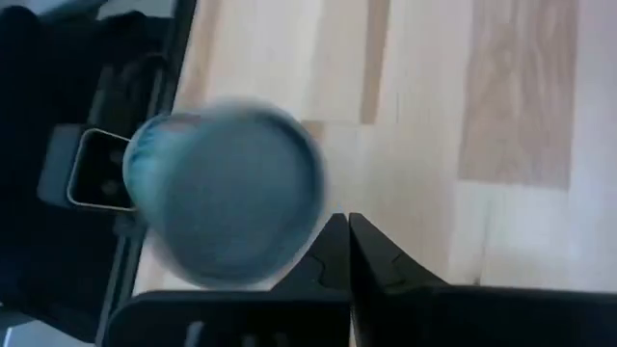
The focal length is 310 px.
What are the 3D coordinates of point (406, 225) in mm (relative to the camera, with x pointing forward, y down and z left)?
(153, 24, -45)

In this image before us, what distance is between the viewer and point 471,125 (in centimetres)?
15.2

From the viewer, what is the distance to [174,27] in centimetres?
23.3

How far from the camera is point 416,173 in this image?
15.6 cm

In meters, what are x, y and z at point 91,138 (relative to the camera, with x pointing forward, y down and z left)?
(0.169, -0.020, 0.121)

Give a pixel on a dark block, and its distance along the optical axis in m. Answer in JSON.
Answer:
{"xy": [92, 169], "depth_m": 0.170}

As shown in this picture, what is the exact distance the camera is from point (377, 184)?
0.162 metres

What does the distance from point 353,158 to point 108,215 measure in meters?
0.178

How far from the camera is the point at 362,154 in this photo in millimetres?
168

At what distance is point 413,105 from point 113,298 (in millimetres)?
224

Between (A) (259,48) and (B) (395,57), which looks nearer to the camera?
(B) (395,57)

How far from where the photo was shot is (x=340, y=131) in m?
0.174

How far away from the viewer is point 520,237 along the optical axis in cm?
13.7

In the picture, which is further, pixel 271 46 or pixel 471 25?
pixel 271 46

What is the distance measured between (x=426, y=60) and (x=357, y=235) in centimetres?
12.1

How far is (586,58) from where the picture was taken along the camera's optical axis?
14.1cm

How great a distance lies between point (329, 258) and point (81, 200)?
0.523ft

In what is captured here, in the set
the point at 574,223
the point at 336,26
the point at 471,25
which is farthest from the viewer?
the point at 336,26
